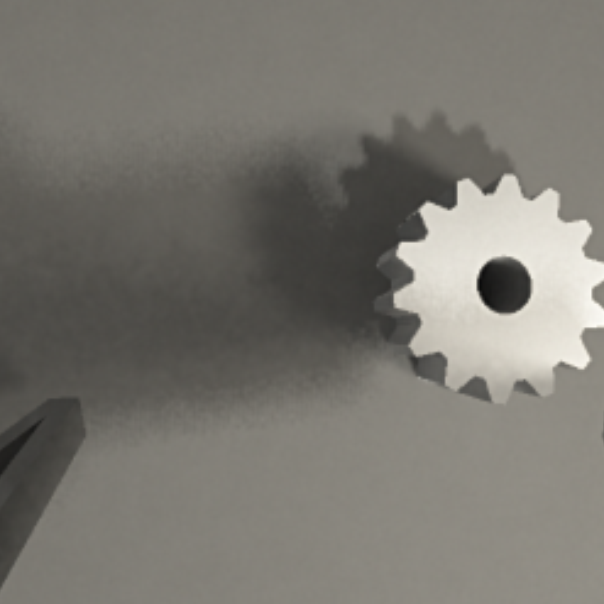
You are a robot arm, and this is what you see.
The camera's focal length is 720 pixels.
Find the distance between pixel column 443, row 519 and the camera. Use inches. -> 5.4
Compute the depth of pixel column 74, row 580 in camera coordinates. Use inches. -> 5.3
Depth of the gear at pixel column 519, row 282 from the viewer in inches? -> 4.8
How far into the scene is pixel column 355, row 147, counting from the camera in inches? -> 5.4
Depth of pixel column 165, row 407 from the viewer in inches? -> 5.3
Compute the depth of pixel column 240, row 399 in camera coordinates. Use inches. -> 5.4
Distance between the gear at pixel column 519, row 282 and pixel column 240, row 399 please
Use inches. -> 2.1
